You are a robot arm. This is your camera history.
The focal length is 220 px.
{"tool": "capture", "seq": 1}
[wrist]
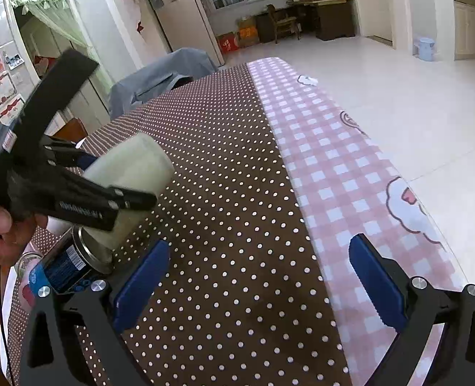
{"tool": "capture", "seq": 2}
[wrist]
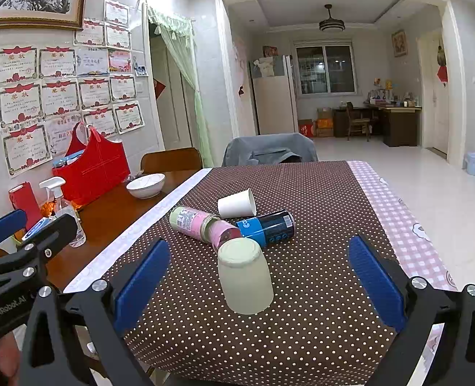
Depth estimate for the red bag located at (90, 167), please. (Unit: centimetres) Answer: 88.5
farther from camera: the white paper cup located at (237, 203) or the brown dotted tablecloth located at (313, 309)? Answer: white paper cup
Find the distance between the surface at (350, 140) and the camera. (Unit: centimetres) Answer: 392.1
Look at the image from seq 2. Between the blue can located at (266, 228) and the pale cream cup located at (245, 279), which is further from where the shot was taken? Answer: blue can
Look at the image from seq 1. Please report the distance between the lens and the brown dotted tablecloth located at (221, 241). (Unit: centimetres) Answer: 19.3
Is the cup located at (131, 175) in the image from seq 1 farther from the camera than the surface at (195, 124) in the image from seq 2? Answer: Nope.
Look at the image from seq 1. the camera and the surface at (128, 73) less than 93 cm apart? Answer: Nope.
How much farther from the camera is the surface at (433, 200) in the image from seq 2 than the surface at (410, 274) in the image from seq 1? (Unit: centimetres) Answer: 141.8
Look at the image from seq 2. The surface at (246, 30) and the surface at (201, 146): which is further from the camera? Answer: surface at (246, 30)
